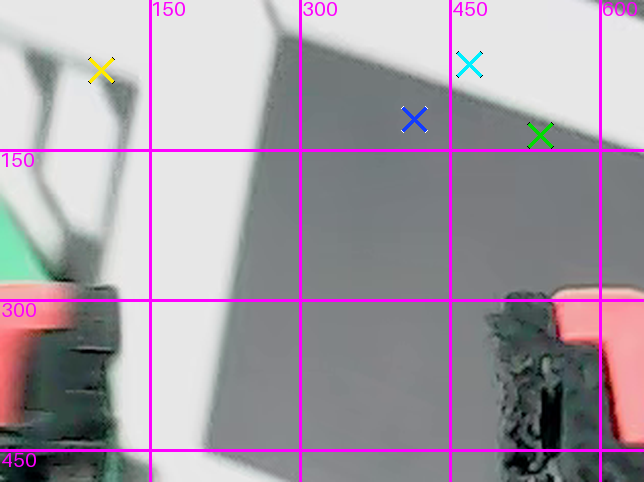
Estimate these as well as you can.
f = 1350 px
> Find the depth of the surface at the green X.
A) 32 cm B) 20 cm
B
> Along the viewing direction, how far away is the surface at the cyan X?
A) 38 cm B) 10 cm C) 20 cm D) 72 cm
C
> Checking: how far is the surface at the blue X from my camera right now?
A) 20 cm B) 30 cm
A
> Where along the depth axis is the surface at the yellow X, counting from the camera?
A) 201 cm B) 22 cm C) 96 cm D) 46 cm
B
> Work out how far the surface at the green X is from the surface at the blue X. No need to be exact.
2 cm.
